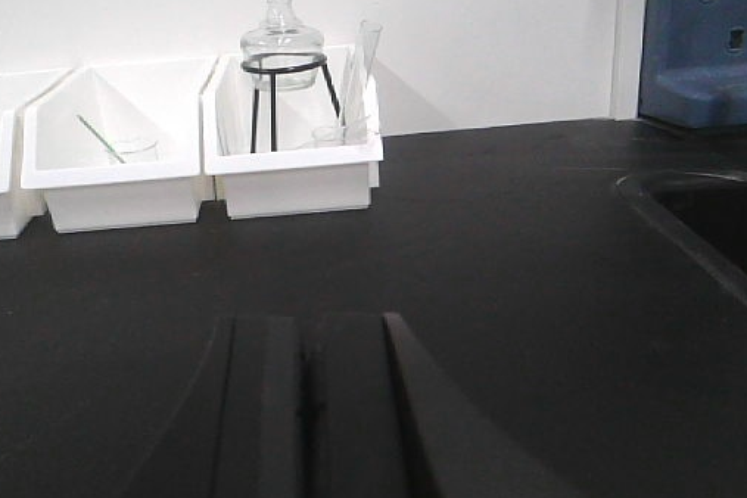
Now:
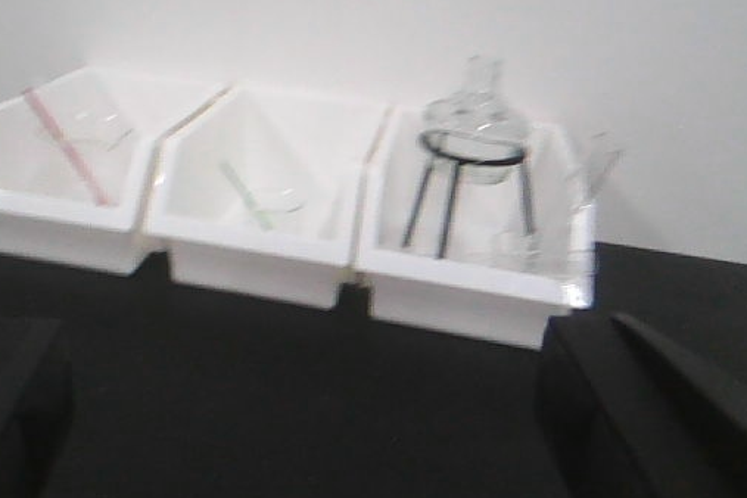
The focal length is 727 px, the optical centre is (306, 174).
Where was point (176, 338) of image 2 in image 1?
[68, 264]
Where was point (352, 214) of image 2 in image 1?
[195, 134]
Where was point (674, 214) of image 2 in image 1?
[459, 98]
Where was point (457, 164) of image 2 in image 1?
[272, 75]
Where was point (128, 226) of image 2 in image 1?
[6, 187]
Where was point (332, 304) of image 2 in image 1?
[196, 216]
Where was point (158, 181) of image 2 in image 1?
[24, 144]
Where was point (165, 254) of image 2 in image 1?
[46, 215]
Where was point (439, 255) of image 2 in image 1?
[271, 150]
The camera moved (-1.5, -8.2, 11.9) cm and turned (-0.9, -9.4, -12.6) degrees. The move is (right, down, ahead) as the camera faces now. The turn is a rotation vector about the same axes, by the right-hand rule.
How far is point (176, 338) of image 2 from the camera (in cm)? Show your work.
Same point in image 1: (68, 264)
Lens distortion: small
With the camera's turn undone = (68, 264) rotated by (0.9, 9.4, 12.6) degrees = (182, 210)
Shift in y = 210 − 338 = -128 px
Pixels from centre = 210 − 174 = 36 px
Depth = (focal length × move down − pixels from centre × move ahead) / shift = (727 × (-8.2) − 36 × 11.9) / (-128) = (-5961.4 − 428.4) / (-128) = -6389.8 / (-128) = 49.9 cm
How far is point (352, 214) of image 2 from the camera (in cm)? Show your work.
Same point in image 1: (195, 134)
Lens distortion: small
With the camera's turn undone = (195, 134) rotated by (0.9, 9.4, 12.6) degrees = (327, 113)
Shift in y = 113 − 214 = -101 px
Pixels from centre = 113 − 174 = -61 px
Depth = (focal length × move down − pixels from centre × move ahead) / shift = (727 × (-8.2) − (-61) × 11.9) / (-101) = (-5961.4 − (-725.9)) / (-101) = -5235.5 / (-101) = 51.8 cm
